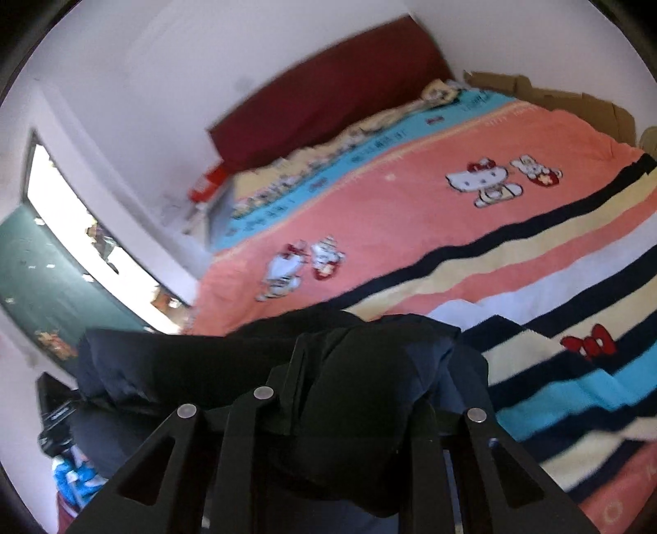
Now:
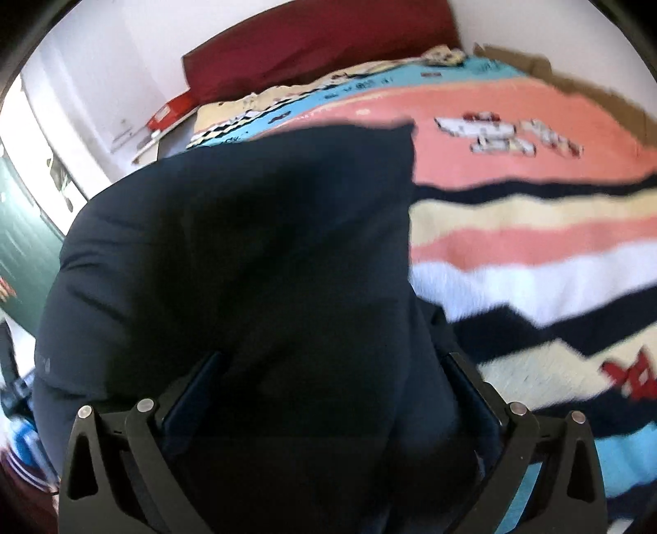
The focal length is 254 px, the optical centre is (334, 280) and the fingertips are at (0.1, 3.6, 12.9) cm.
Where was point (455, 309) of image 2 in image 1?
[467, 325]
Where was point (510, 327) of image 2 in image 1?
[500, 328]
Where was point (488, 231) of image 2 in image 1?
[487, 272]
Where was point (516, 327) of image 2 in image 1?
[504, 328]
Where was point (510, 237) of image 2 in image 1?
[501, 273]
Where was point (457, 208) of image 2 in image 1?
[467, 261]
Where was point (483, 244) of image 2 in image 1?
[483, 282]
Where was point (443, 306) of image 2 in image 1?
[460, 327]
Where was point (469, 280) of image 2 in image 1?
[475, 306]
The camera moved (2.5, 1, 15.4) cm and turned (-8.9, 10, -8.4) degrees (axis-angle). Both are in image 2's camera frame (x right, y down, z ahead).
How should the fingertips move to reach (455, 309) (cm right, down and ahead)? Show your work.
Match in image 1: (467, 325)
Lens distortion: too large to triangulate
Estimated depth ≈ 16.7 cm
Right of the camera ≈ 8.7 cm
Down from the camera ≈ 2.1 cm
From the fingertips = (right, down, depth) − fingertips = (8.7, 2.1, 16.7) − (0.1, 3.6, 12.9) = (8.6, -1.5, 3.8) cm
Is that point where the fingertips would close? no
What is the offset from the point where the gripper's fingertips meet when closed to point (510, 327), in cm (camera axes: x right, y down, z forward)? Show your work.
Match in image 1: (500, 328)
Lens distortion: too large to triangulate
Estimated depth ≈ 13.9 cm
Right of the camera ≈ 11.9 cm
Down from the camera ≈ 3.2 cm
From the fingertips = (right, down, depth) − fingertips = (11.9, 3.2, 13.9) − (0.1, 3.6, 12.9) = (11.8, -0.4, 1.0) cm
Is that point where the fingertips would close? no
